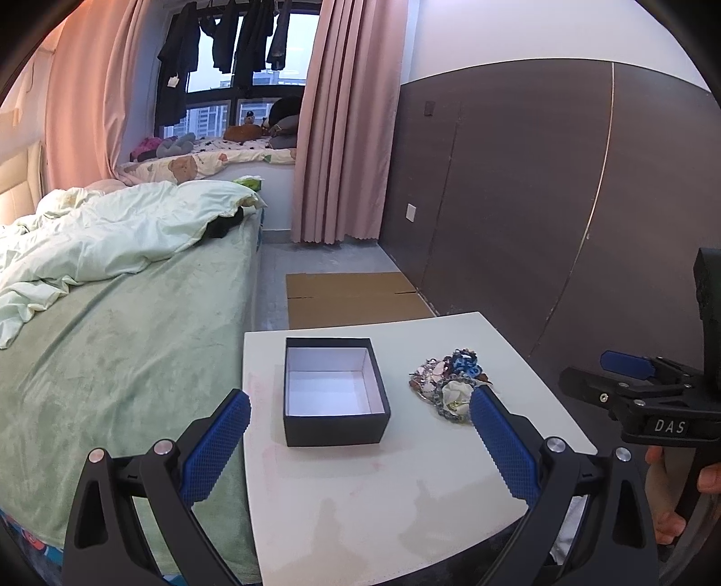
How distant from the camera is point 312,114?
51.25 inches

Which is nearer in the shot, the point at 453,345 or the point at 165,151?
the point at 453,345

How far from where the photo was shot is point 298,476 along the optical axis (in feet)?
0.781

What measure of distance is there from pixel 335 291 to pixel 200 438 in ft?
4.404

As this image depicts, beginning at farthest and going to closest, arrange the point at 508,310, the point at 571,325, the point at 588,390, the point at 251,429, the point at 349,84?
the point at 349,84
the point at 508,310
the point at 571,325
the point at 251,429
the point at 588,390

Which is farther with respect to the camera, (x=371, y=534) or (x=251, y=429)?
(x=251, y=429)

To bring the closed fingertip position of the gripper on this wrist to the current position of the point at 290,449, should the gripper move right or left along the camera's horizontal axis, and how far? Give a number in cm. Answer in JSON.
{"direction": "left", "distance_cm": 7.5}

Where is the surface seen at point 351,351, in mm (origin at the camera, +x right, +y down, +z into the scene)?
(-12, 55, 351)

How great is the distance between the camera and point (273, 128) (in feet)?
5.071

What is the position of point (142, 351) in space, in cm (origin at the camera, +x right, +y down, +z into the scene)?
(-34.0, 6.6, 32.8)

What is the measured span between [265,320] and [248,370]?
33.31 inches

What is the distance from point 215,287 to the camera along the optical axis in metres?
0.511

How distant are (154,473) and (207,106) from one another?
295.9cm

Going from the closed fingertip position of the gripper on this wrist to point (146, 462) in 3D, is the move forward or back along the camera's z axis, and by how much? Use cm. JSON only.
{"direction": "back", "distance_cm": 7.9}

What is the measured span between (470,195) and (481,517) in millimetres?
1098

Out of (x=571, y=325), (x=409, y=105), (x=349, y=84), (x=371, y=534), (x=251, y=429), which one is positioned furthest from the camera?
(x=409, y=105)

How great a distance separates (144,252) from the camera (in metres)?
0.522

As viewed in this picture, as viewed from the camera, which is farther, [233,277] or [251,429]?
[233,277]

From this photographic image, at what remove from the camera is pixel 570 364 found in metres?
0.618

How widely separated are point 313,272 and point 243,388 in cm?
126.3

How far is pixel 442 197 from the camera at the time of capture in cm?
119.9

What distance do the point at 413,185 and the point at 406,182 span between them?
9.8 cm

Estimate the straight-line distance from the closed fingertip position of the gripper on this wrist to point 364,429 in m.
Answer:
0.159

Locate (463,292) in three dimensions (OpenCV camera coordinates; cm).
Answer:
(43.6, -7.0, 111.8)

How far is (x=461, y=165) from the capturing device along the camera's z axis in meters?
1.022

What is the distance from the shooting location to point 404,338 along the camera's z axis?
0.448m

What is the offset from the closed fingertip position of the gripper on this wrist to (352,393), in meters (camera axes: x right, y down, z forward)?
(-0.010, 0.073, 0.213)
